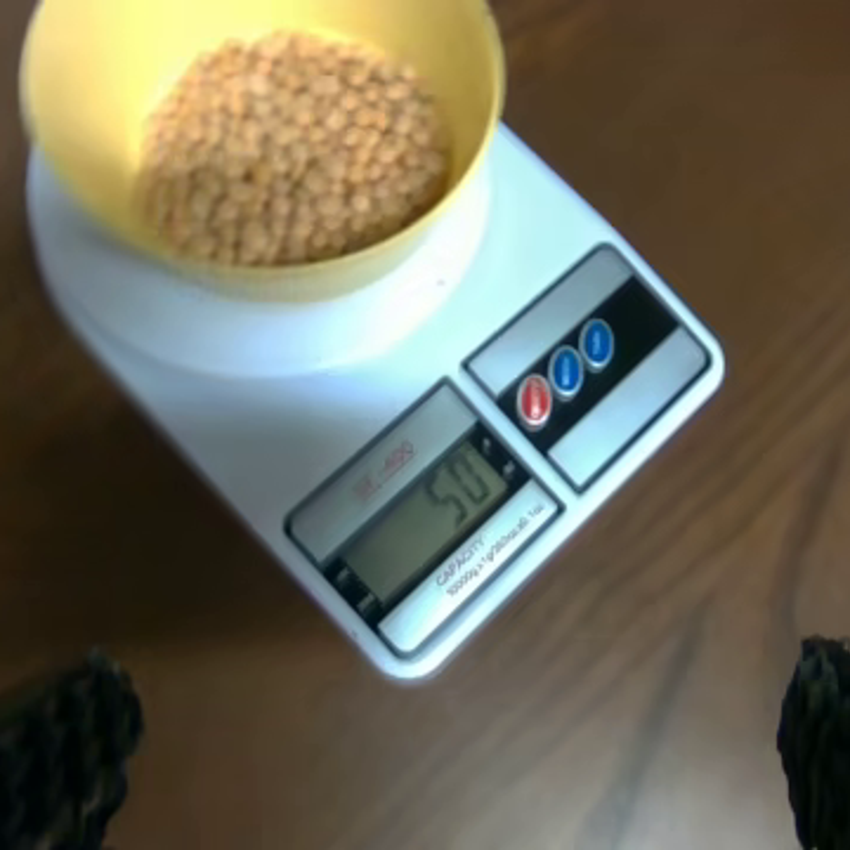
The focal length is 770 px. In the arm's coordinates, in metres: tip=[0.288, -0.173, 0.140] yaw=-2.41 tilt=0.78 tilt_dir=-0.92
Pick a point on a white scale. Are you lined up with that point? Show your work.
White scale: at (416, 421)
Spot straight below the gripper: (425, 686)
Error right in the picture ≈ -0.006 m
Error up in the picture ≈ 0.078 m
Picture right, in the arm's axes = (cos(yaw), sin(yaw)) = (cos(-2.41), sin(-2.41)) = (-0.744, -0.668)
Picture up, in the arm's axes = (-sin(yaw), cos(yaw)) = (0.668, -0.744)
Move = error right · picture right + error up · picture up = -0.006 · (-0.744, -0.668) + 0.078 · (0.668, -0.744) = (0.057, -0.054) m
Goal = tip + move = (0.288, -0.173) + (0.057, -0.054) = (0.345, -0.227) m
Distance to move = √(0.057² + (-0.054)²) = 0.079 m
Lined up (within 0.02 m)? 0.079 ≥ 0.02, so no
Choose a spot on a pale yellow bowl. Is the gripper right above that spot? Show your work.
Pale yellow bowl: at (112, 48)
Spot straight below the gripper: (425, 686)
Error right in the picture ≈ -0.094 m
Error up in the picture ≈ 0.168 m
Picture right, in the arm's axes = (cos(yaw), sin(yaw)) = (cos(-2.41), sin(-2.41)) = (-0.744, -0.668)
Picture up, in the arm's axes = (-sin(yaw), cos(yaw)) = (0.668, -0.744)
Move = error right · picture right + error up · picture up = -0.094 · (-0.744, -0.668) + 0.168 · (0.668, -0.744) = (0.182, -0.062) m
Goal = tip + move = (0.288, -0.173) + (0.182, -0.062) = (0.470, -0.235) m
Distance to move = √(0.182² + (-0.062)²) = 0.192 m
Lined up (within 0.02 m)? 0.192 ≥ 0.02, so no
